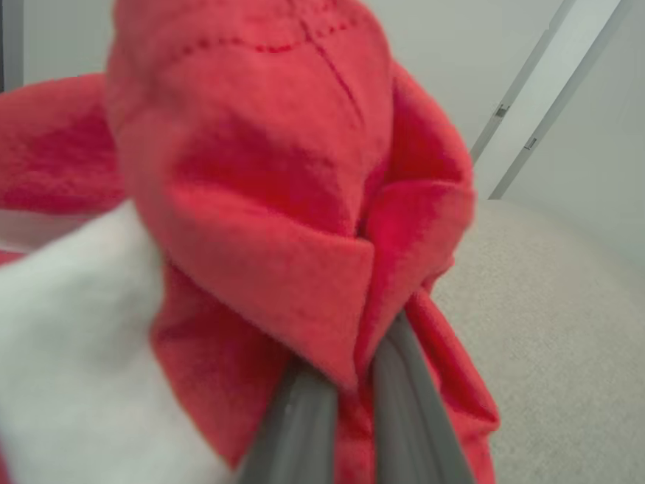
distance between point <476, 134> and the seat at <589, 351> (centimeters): 78.9
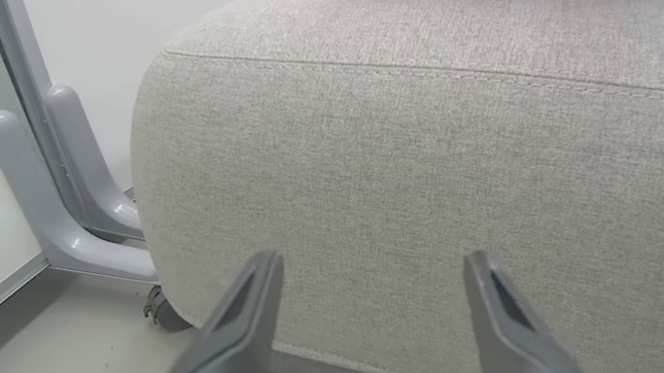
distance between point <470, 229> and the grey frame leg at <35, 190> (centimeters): 50.1
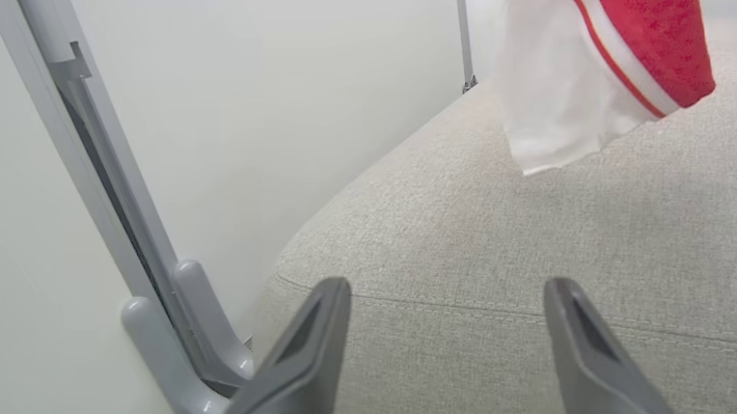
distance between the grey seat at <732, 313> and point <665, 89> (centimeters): 11.8
